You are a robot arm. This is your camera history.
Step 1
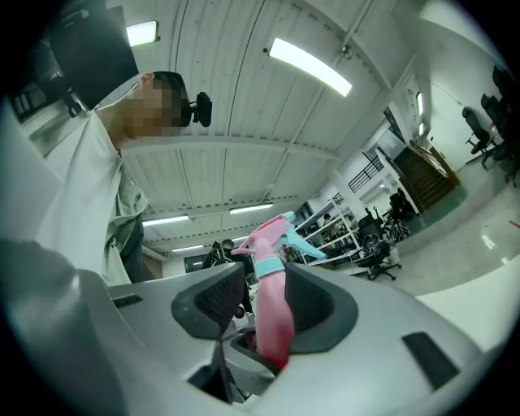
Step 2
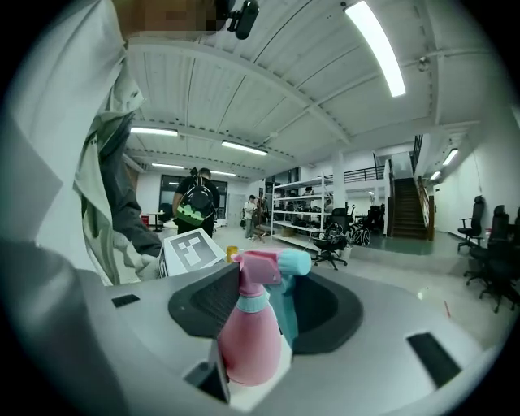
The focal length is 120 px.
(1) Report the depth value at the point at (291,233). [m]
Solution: approximately 3.8 m
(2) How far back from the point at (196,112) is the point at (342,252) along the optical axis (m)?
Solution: approximately 0.5 m
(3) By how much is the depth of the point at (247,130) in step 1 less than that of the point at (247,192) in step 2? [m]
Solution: 3.5 m
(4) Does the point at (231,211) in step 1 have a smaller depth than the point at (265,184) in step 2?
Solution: yes
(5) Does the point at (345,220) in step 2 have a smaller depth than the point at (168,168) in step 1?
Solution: no
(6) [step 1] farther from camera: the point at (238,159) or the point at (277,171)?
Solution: the point at (277,171)
